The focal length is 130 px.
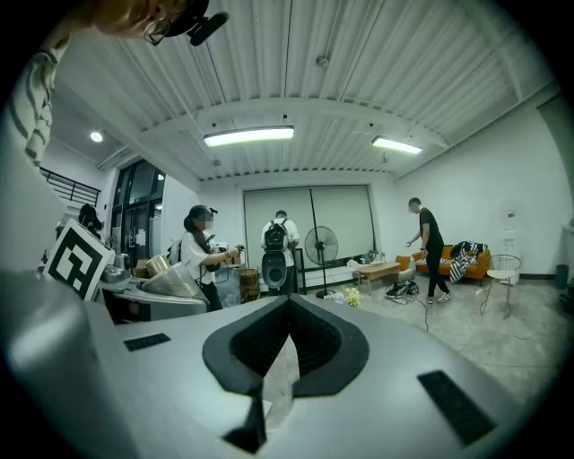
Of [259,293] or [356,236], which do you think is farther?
[356,236]

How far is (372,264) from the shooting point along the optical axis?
2.602m

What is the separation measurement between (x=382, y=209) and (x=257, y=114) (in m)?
3.551

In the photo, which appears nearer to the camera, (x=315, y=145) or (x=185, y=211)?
(x=315, y=145)

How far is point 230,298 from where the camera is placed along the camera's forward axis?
2238mm

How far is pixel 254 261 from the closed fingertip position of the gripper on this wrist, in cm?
313.0

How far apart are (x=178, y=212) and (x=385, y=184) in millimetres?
5574

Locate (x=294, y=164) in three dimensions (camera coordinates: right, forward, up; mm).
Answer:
(131, 2800, 1393)

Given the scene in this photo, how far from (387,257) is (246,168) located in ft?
13.444

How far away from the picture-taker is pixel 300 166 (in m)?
2.889

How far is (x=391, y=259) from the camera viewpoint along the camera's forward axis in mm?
3078

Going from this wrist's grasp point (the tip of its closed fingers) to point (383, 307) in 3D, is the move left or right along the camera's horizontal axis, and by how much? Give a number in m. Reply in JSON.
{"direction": "right", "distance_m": 1.417}

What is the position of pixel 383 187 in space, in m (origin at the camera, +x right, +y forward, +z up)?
(2.654, 3.262, 1.130)

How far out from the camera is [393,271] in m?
2.204

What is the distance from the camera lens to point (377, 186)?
3.248m

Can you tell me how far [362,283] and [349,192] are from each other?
2331 mm

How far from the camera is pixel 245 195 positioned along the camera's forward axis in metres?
3.186

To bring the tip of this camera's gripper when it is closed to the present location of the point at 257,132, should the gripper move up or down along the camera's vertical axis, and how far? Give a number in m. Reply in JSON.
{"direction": "up", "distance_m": 1.190}

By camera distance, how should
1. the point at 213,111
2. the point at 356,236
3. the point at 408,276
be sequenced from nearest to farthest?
the point at 213,111 → the point at 408,276 → the point at 356,236

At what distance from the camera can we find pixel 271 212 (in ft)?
10.484

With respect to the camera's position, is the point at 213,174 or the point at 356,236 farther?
the point at 356,236

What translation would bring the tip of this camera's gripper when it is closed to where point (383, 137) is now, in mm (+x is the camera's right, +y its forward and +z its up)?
(1365, 1383, 1352)

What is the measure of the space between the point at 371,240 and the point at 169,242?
17.134 feet

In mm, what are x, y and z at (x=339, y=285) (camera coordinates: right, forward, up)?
(1174, 2886, -1331)

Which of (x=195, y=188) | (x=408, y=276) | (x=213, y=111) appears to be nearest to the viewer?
(x=213, y=111)

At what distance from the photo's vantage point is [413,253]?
2726 mm

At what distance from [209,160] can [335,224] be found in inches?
123.25
